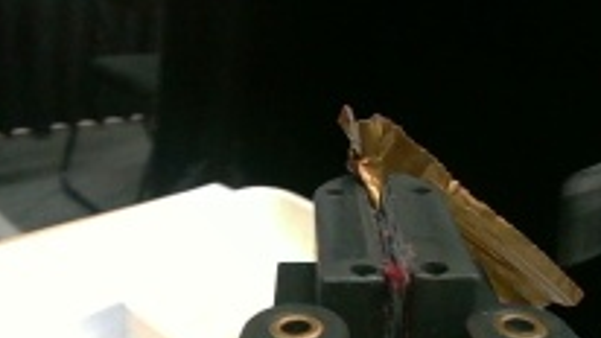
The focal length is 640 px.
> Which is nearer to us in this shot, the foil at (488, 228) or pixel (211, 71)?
The foil at (488, 228)
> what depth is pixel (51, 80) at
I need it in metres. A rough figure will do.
Roughly 2.4 metres
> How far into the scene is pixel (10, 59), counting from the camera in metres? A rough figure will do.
Roughly 2.3 metres
